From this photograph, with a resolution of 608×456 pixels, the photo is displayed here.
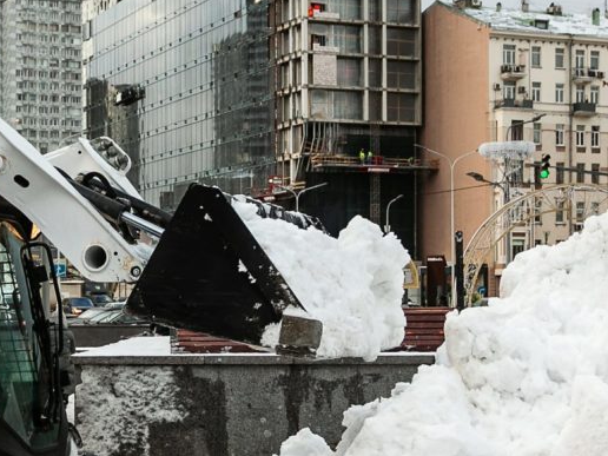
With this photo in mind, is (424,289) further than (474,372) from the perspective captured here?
Yes

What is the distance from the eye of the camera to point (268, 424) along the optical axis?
9.41 m

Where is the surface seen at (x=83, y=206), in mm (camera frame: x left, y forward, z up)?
(1072, 6110, 106)

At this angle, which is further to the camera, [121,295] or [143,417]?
[143,417]

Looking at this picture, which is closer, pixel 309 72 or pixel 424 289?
pixel 424 289

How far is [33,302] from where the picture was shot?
683 centimetres

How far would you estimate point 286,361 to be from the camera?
9436 millimetres

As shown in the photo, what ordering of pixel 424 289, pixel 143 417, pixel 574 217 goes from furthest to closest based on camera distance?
pixel 574 217 → pixel 424 289 → pixel 143 417

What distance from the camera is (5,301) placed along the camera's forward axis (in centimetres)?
656

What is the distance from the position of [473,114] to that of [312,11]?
11.9 meters

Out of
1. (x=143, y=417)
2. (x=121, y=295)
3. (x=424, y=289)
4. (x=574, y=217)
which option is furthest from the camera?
(x=574, y=217)

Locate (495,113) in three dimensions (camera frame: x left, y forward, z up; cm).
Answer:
(-1142, 7872, 683)

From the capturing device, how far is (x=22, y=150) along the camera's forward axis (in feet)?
20.1

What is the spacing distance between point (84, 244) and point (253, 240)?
880 mm

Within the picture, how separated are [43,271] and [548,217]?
71079 mm

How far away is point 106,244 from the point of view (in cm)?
603

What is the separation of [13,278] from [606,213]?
12.4ft

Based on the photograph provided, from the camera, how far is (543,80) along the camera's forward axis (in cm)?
8084

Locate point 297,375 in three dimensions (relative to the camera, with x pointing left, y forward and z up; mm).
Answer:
(48, 9438, -1095)

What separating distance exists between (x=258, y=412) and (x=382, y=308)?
2.97 m

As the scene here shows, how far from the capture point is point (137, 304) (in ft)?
19.0

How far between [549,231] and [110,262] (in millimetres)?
71479

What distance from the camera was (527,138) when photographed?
7864 cm
